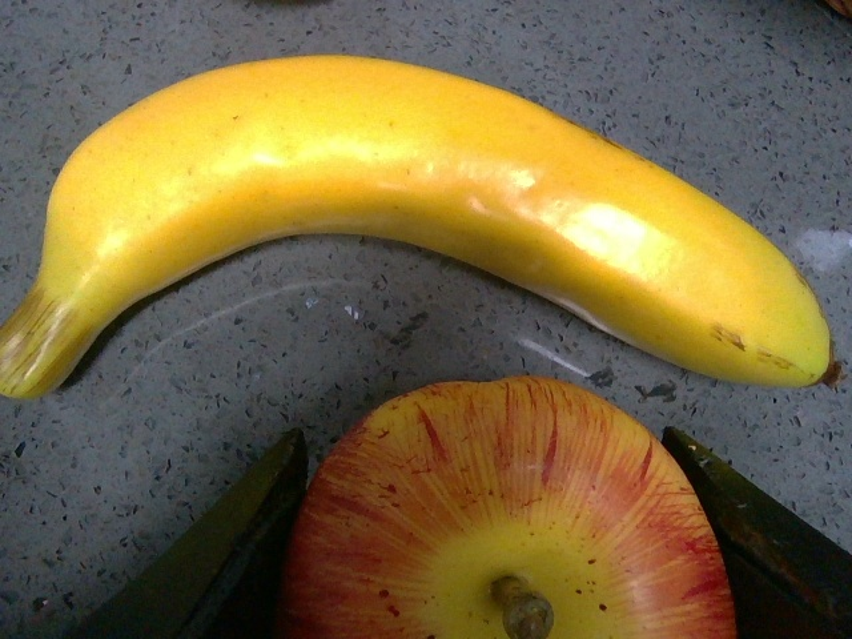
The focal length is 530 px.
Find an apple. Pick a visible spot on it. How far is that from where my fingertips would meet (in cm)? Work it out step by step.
Where the fingertips would meet: pixel (472, 439), depth ≈ 10.2 cm
Apple: pixel (506, 521), depth ≈ 6.9 cm
Forward = object depth − fingertip depth = 6.9 − 10.2 = -3.3 cm
Right of the fingertips ≈ 0.2 cm
Down from the fingertips ≈ 0.4 cm
Straight-line distance = √(forward² + right² + down²) = √((-3.3)² + 0.2² + 0.4²) = 3.3 cm
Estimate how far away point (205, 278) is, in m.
0.138
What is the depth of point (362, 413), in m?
0.133
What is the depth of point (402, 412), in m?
0.075
